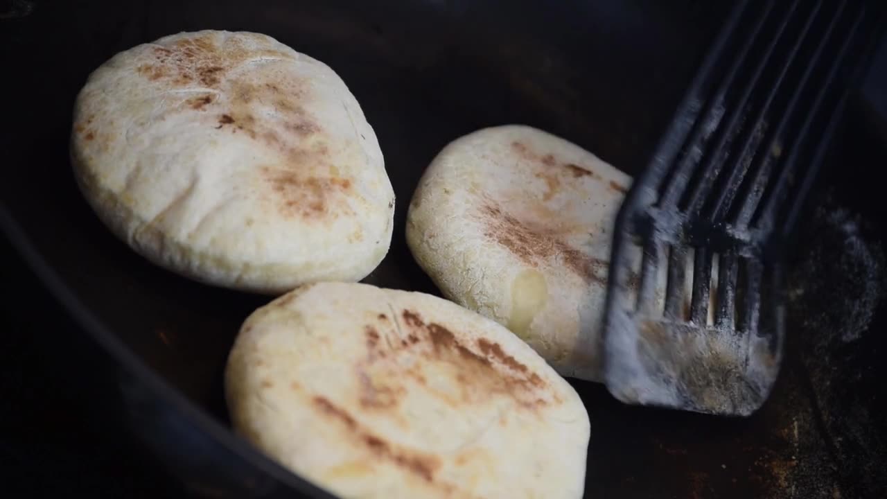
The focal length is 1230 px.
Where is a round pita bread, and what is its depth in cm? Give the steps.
Pixel: (404, 398)
Edge pixels: (231, 355), (587, 443)
Size in pixels = sqrt((587 - 231)^2 + (443 - 355)^2) = 367 px
Real size ≈ 11.8 cm
Depth = focal length * real size / size in pixels = 1230 * 11.8 / 367 = 39.5 cm
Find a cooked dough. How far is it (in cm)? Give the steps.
Pixel: (233, 161)
Edge pixels: (76, 100), (390, 228)
Size in pixels = sqrt((390 - 76)^2 + (228 - 100)^2) = 339 px
Real size ≈ 12.0 cm
Depth = focal length * real size / size in pixels = 1230 * 12.0 / 339 = 43.5 cm
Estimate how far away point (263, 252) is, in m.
0.420
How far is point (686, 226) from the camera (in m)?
0.459
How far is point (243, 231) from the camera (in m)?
0.419
